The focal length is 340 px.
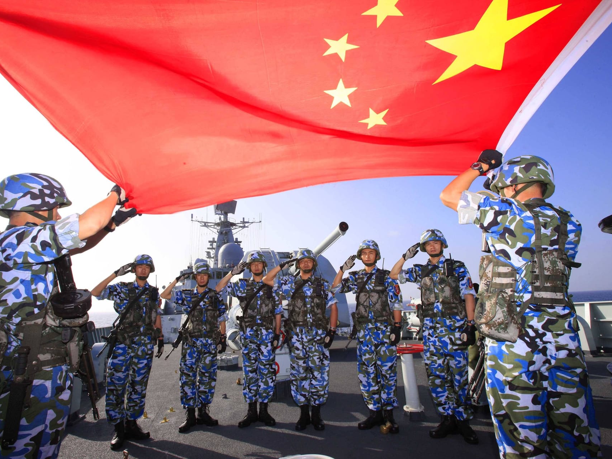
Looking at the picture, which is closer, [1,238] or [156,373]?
[1,238]

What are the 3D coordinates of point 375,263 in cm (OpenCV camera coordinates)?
(100, 48, 500)

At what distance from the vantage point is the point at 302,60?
2487 mm

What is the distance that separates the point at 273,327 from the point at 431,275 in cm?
234

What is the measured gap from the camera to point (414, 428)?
406cm

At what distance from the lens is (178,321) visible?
15.4 m

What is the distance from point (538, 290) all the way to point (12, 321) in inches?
115

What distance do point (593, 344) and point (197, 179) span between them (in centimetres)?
875

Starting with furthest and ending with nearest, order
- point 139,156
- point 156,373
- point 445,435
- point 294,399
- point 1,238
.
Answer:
point 156,373
point 294,399
point 445,435
point 139,156
point 1,238

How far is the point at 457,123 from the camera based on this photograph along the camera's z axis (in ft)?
9.40

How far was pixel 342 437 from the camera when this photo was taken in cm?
391

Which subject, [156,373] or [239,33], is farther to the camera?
[156,373]

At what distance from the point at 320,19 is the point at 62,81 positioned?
1868 millimetres

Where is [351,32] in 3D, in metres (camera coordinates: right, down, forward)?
(0.31, -1.35, 2.36)

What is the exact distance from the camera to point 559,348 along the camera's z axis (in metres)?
1.83

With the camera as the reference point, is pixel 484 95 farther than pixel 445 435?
No

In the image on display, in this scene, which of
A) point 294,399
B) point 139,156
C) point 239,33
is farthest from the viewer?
point 294,399

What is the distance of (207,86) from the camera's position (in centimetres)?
266

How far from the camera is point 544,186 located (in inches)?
84.9

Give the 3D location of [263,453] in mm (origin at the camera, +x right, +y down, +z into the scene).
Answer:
(-456, 2372, 3630)

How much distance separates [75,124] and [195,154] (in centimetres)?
91

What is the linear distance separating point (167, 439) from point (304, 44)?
4457mm

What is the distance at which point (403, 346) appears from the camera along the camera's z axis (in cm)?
475
